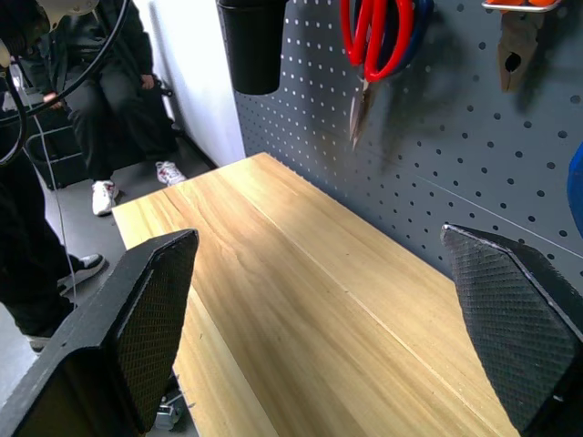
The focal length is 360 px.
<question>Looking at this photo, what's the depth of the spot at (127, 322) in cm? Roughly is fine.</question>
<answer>I'd estimate 6 centimeters.</answer>
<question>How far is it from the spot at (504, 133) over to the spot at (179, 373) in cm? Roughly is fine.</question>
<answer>They're about 35 centimeters apart.</answer>
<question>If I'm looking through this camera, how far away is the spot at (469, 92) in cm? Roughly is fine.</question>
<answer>Looks like 30 centimeters.</answer>
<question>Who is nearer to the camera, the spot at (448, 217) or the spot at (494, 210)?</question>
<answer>The spot at (494, 210) is closer to the camera.</answer>
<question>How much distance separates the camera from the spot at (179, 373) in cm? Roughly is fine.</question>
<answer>Around 33 centimeters.</answer>
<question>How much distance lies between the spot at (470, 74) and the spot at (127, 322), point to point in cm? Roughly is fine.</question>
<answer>Estimated: 32 centimeters.</answer>
